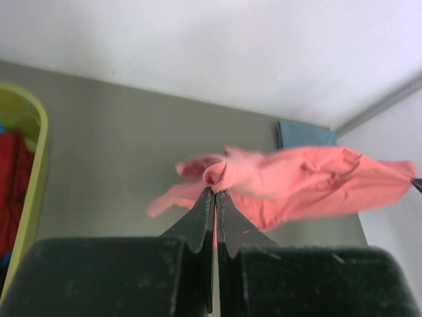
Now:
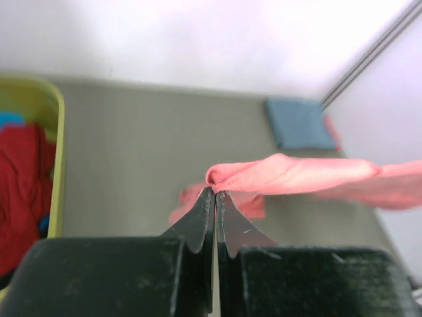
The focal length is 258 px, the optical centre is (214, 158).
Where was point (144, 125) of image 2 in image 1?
[141, 139]
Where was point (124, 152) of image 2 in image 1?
[114, 170]
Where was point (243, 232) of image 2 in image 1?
on the gripper
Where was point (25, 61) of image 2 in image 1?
[16, 49]
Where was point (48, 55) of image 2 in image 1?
[43, 47]
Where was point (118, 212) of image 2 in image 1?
hidden
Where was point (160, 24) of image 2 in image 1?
[175, 32]
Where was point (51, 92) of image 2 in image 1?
[34, 105]
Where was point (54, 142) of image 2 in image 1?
[35, 154]
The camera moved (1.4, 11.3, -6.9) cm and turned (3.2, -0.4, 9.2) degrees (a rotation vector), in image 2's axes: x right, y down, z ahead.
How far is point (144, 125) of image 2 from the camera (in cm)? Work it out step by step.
In image 1: (141, 139)
Lens distortion: small
With the camera's turn undone = (141, 139) rotated by (-3.2, 0.4, -9.2) degrees = (142, 165)
Disparity in y = 165 - 125 = 40 px
Pixels from centre = 165 - 158 = 7 px
Depth = (focal length × move down - pixels from centre × move ahead) / disparity = (258 × 11.3 - 7 × (-6.9)) / 40 = (2915.4 - (-48.3)) / 40 = 2963.7 / 40 = 74.1 cm
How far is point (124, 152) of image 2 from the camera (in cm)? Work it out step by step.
In image 1: (114, 170)
Lens distortion: small
With the camera's turn undone = (114, 170) rotated by (-3.2, 0.4, -9.2) degrees = (120, 200)
Disparity in y = 200 - 152 = 48 px
Pixels from centre = 200 - 158 = 42 px
Depth = (focal length × move down - pixels from centre × move ahead) / disparity = (258 × 11.3 - 42 × (-6.9)) / 48 = (2915.4 - (-289.8)) / 48 = 3205.2 / 48 = 66.8 cm
